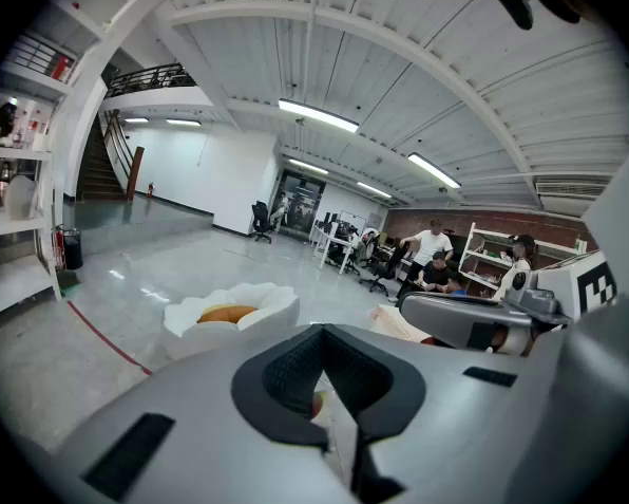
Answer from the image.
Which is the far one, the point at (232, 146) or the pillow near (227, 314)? The point at (232, 146), I'd say.
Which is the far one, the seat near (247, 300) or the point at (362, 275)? The point at (362, 275), I'd say.
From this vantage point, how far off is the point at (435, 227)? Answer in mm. About 2186 mm.
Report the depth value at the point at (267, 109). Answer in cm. 230.4 cm from the camera.
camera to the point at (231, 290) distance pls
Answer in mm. Somewhere near 1210 mm.
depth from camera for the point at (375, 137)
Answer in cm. The camera is 246.3 cm from the point at (375, 137).
